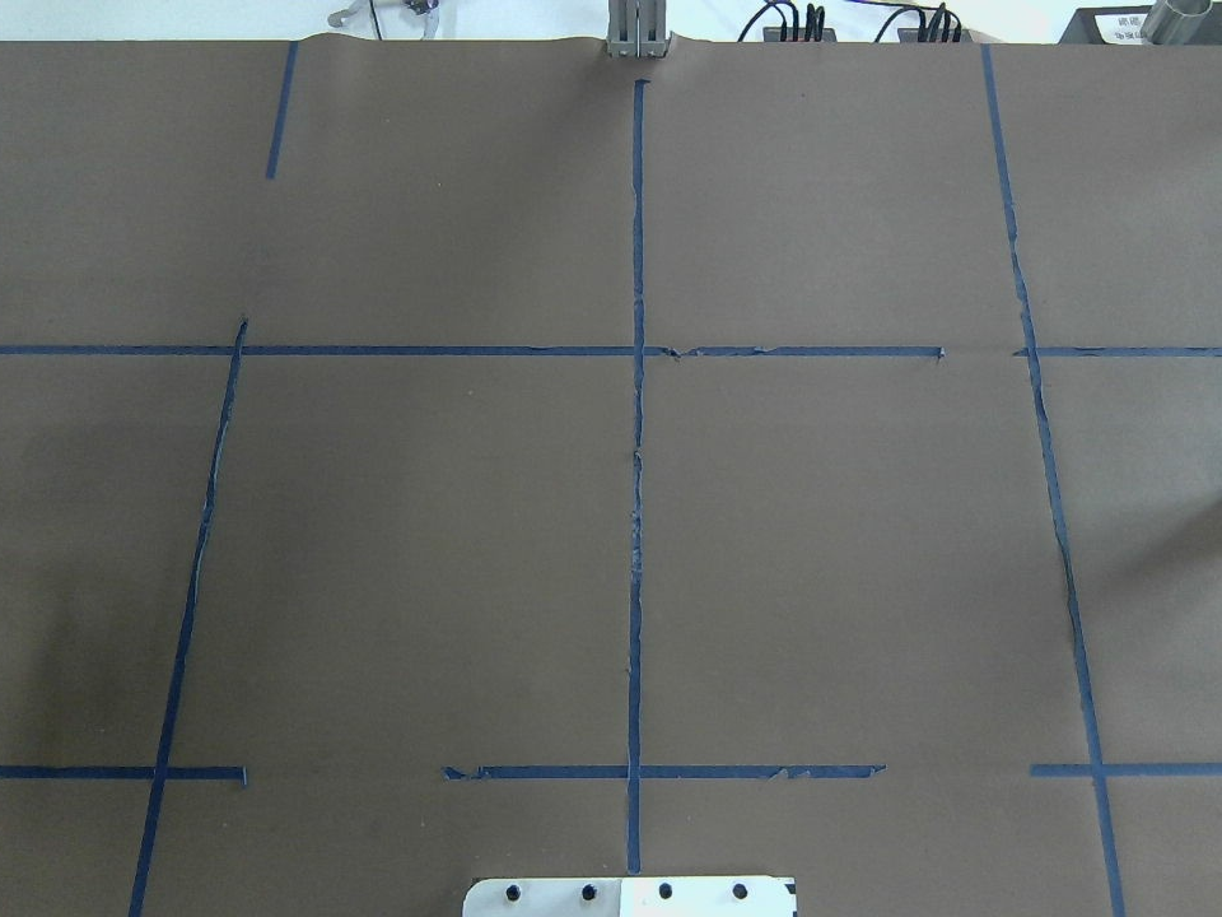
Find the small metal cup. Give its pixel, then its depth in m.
(1169, 22), 1.075 m
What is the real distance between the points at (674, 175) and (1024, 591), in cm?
56.5
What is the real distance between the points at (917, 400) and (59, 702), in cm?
83.4
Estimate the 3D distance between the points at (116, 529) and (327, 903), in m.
0.395
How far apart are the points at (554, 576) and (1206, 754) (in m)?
0.592
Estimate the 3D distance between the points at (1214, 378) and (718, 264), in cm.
51.7
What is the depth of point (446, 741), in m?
0.764
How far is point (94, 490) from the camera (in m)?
0.837
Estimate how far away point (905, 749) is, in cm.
76.3
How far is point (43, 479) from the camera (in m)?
0.842
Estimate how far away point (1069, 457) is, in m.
0.859
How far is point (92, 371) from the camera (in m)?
0.889
